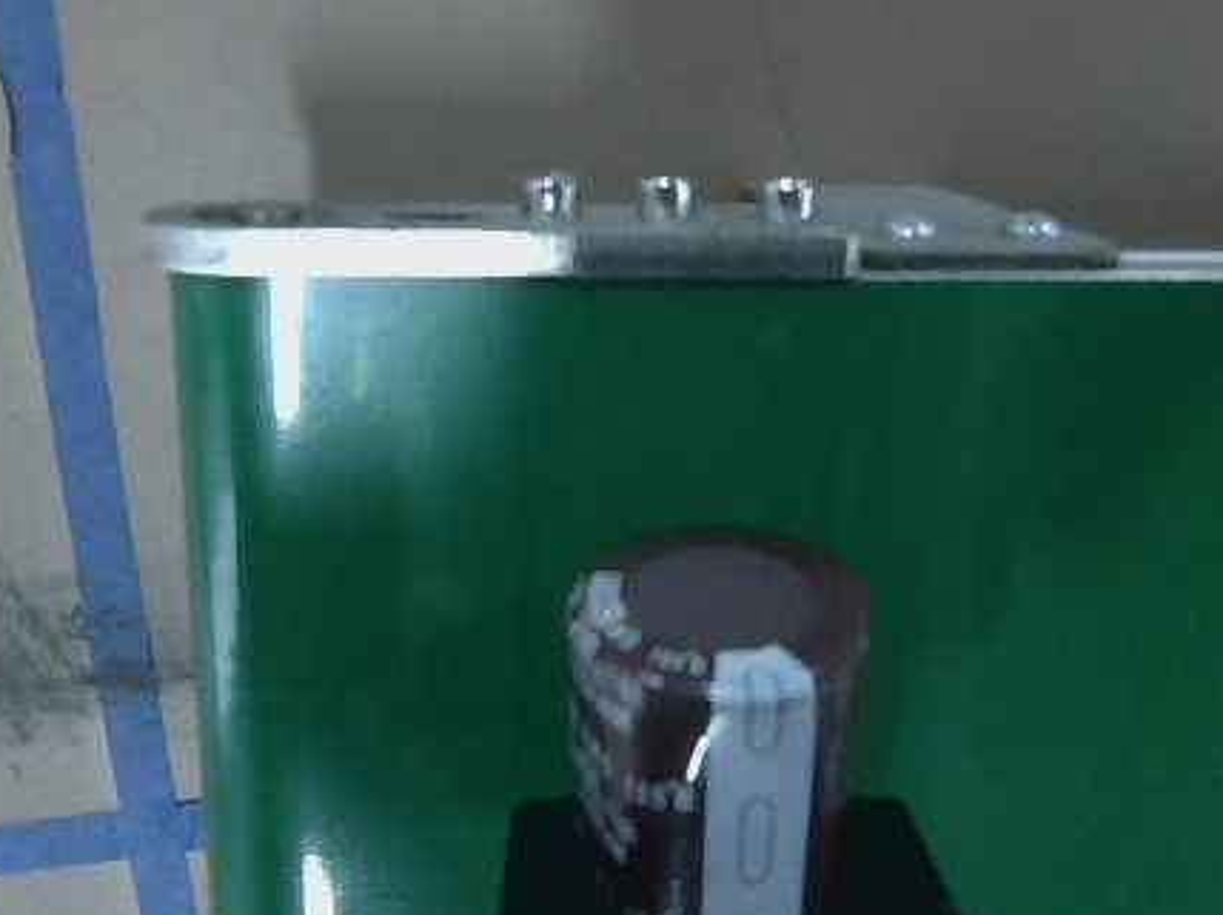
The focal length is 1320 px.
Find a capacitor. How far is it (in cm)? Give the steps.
Position in the image: (719, 639)
Edges: (580, 808), (845, 808)
Size in pixels = 845 − 580 = 265 px
Actual size ≈ 2.7 cm
Depth = focal length × actual size ÷ size in pixels = 1320 × 2.7 ÷ 265 = 13.4 cm
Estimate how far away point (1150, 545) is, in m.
0.166
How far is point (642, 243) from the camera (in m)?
0.150
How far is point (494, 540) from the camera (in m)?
0.158
